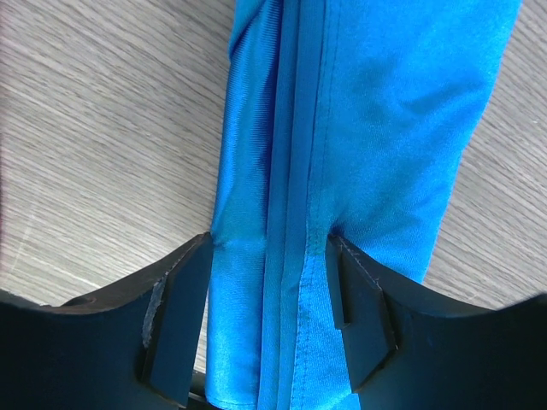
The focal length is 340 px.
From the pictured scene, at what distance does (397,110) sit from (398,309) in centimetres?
8.1

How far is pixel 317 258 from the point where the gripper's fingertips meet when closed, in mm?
22

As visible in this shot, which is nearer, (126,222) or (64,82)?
(64,82)

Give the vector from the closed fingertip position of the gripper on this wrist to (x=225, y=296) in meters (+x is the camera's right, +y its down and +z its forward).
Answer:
(-0.020, 0.025, 0.008)

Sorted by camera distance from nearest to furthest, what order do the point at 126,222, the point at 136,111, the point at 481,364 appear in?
the point at 481,364 → the point at 136,111 → the point at 126,222

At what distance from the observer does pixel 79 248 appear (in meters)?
0.16

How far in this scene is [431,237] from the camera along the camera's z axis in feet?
0.48

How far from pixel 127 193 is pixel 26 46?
6.4cm

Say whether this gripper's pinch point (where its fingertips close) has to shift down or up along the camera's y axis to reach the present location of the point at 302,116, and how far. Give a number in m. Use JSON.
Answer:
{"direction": "up", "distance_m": 0.050}

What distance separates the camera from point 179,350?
103 millimetres

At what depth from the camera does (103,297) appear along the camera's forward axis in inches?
3.09

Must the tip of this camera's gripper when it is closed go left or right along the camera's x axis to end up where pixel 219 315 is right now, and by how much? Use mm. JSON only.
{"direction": "left", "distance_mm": 24}

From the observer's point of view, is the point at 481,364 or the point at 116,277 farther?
the point at 116,277

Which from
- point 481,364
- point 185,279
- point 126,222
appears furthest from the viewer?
point 126,222

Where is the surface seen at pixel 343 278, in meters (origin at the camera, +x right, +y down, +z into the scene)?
(0.025, 0.027, 0.123)

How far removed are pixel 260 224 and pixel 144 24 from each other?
0.283 ft

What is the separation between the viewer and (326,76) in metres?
0.12

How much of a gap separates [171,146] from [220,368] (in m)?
0.12

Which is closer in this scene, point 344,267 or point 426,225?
point 344,267

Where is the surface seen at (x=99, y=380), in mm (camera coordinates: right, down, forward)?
(-33, 33, 62)

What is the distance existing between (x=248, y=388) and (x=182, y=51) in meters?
0.17

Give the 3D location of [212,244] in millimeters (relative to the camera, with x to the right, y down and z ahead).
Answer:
(-28, 18, 150)

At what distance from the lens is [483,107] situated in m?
0.12

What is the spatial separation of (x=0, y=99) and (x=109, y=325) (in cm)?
12.0

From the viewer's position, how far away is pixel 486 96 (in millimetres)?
123

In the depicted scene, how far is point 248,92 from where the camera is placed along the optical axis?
0.12m

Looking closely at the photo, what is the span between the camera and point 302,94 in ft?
0.39
